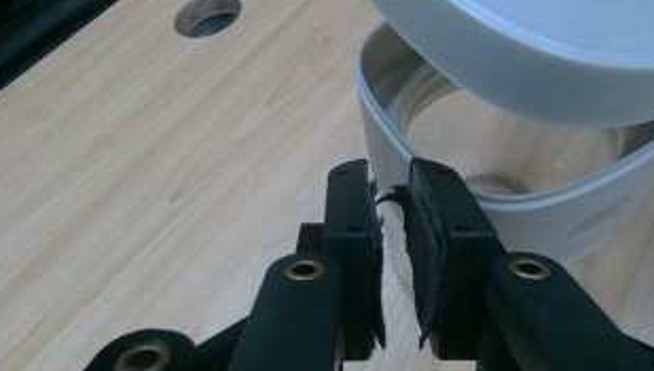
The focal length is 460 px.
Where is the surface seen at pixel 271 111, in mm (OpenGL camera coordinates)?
(-32, 43, -275)

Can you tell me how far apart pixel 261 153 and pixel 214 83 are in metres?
0.07

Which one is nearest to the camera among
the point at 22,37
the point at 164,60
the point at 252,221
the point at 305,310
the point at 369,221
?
the point at 305,310

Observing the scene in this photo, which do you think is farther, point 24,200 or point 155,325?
point 24,200

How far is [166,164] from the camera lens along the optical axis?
0.881 feet

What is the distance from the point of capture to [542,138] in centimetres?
22.7

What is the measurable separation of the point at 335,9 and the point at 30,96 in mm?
218

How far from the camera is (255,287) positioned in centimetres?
21.2

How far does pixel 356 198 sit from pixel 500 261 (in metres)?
0.03

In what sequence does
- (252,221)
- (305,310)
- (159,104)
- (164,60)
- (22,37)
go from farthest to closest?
(22,37)
(164,60)
(159,104)
(252,221)
(305,310)

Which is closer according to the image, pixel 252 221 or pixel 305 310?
pixel 305 310

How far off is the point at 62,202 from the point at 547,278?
270 millimetres

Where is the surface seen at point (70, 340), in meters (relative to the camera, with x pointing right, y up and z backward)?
(-0.118, -0.072, -0.216)

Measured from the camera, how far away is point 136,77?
319 mm

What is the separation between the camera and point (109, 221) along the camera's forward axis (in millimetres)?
253

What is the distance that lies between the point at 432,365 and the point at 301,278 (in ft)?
0.41

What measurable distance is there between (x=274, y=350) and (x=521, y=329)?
1.30 inches

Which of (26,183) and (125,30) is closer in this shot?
(26,183)

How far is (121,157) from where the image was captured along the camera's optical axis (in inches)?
10.97

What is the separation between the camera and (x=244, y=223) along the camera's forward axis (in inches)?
9.21

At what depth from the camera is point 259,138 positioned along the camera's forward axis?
0.869ft

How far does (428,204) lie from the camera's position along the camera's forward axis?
9.1 cm

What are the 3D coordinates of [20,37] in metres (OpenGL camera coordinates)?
(-1.080, 0.521, -1.708)
